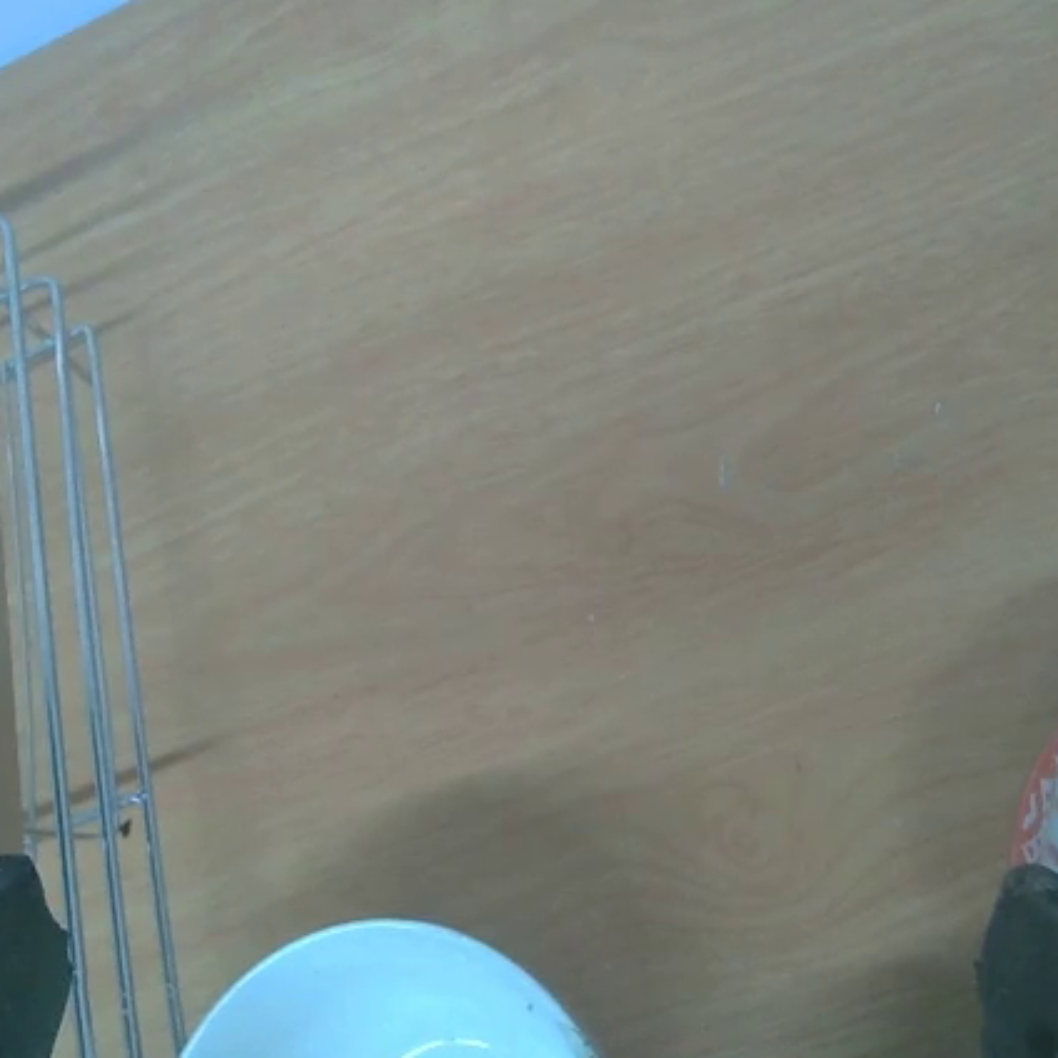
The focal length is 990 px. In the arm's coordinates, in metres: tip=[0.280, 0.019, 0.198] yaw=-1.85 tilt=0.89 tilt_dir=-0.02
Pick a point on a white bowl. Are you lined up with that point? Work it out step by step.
White bowl: at (385, 1046)
Where the gripper would land, going straight down: (729, 954)
Error right in the picture ≈ -0.093 m
Error up in the picture ≈ -0.024 m
Picture right, in the arm's axes = (cos(yaw), sin(yaw)) = (cos(-1.85), sin(-1.85)) = (-0.276, -0.961)
Picture up, in the arm's axes = (-sin(yaw), cos(yaw)) = (0.961, -0.276)
Move = error right * picture right + error up * picture up = -0.093 * (-0.276, -0.961) + (-0.024) * (0.961, -0.276) = (0.003, 0.096) m
New position = tip + move = (0.280, 0.019) + (0.003, 0.096) = (0.283, 0.115) m
Length of the move = sqrt(0.003^2 + 0.096^2) = 0.096 m
Lined up (within 0.02 m)? 0.096 >= 0.02, so no
